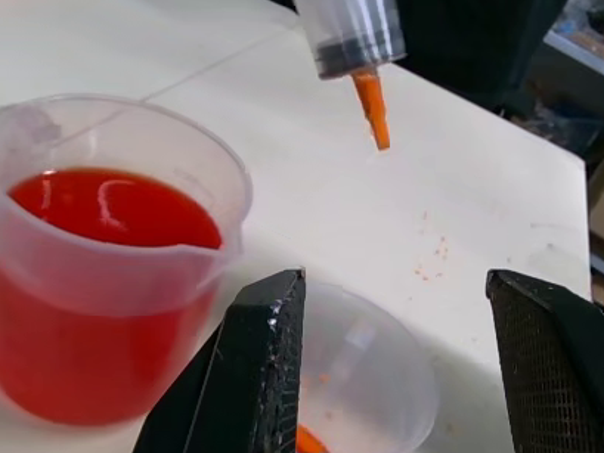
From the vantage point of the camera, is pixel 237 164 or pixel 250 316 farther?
pixel 237 164

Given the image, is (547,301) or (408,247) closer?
(547,301)

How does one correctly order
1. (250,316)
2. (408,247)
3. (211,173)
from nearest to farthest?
(250,316) < (211,173) < (408,247)

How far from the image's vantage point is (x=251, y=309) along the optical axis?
0.256ft

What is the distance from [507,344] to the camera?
0.093 meters

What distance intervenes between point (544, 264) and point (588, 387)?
1.462 feet

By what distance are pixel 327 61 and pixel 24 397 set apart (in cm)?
17.6

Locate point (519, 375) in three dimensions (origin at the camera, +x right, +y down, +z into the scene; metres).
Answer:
(0.033, 0.023, 0.086)

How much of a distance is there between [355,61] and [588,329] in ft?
0.507

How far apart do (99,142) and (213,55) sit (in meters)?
0.335

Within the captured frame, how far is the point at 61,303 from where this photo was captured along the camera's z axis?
0.658 feet

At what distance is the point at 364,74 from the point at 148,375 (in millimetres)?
145

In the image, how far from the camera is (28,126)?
0.745 ft

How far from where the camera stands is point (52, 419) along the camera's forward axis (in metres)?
0.240

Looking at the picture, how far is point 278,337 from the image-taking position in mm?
73

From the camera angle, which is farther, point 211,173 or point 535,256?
point 535,256

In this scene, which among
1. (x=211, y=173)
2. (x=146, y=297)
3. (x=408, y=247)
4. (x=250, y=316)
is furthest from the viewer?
(x=408, y=247)

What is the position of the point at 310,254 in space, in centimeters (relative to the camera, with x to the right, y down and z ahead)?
(0.6, 1.8, 37.7)

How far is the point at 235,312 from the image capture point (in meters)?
0.078

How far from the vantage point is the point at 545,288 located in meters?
0.082

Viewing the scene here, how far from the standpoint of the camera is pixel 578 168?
71.4cm

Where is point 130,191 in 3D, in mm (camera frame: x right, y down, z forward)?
(-73, -15, 256)

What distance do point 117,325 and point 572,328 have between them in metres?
0.170
